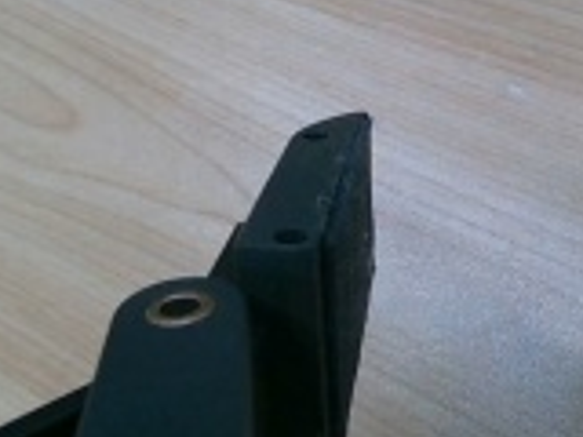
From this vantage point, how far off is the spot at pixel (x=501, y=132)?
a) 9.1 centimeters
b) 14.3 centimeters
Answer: b
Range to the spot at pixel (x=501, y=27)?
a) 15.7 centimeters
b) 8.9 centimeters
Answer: a
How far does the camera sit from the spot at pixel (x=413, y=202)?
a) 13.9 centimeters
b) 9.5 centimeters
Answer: a
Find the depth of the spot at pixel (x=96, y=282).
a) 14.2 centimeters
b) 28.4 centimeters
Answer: a
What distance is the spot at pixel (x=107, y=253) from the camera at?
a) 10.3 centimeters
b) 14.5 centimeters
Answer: b
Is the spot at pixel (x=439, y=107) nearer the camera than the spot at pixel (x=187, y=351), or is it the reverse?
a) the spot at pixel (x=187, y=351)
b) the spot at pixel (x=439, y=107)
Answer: a
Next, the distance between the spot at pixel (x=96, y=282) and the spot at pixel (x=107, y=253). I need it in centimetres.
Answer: 0.6 centimeters
